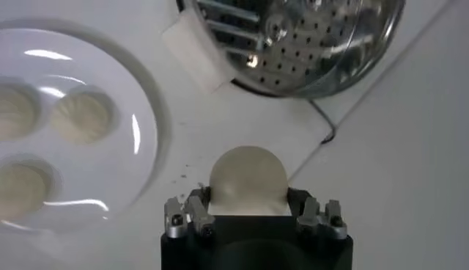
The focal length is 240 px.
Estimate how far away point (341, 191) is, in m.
0.629
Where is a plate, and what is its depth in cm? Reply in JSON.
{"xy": [54, 67], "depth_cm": 36.7}
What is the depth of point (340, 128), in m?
0.594
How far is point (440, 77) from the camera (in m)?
0.683
